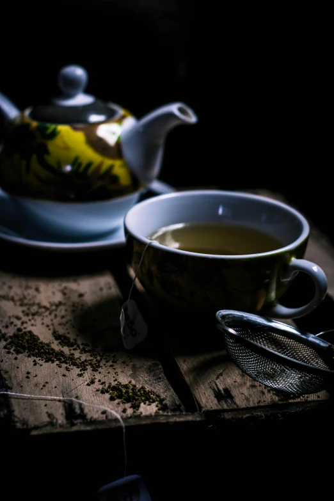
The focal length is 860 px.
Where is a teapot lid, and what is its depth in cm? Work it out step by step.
Pixel: (73, 102)
Edges: (33, 107), (118, 107)
Size in the image = 118 - 33 = 85 px
Physical size ~ 6.0 cm
Distance from the camera = focal length * physical size / size in the image = 860 * 6.0 / 85 = 60.7 cm
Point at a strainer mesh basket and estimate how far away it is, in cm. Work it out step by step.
Pixel: (276, 360)
Edges: (224, 334), (325, 381)
Size in the image = sqrt((325 - 224)**2 + (381 - 334)**2) = 111 px
Physical size ~ 6.0 cm
Distance from the camera = focal length * physical size / size in the image = 860 * 6.0 / 111 = 46.5 cm
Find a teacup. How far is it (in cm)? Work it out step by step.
Pixel: (220, 253)
Edges: (126, 235), (324, 272)
Size in the image = sqrt((324 - 126)**2 + (272 - 235)**2) = 201 px
Physical size ~ 11.8 cm
Distance from the camera = focal length * physical size / size in the image = 860 * 11.8 / 201 = 50.5 cm
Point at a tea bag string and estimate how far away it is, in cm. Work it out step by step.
Pixel: (139, 267)
Edges: (127, 299), (150, 240)
Size in the image = sqrt((150 - 127)**2 + (299 - 240)**2) = 63 px
Physical size ~ 3.6 cm
Distance from the camera = focal length * physical size / size in the image = 860 * 3.6 / 63 = 49.1 cm
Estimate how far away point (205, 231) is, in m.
0.551
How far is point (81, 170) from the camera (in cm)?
58.4
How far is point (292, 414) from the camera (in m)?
0.453
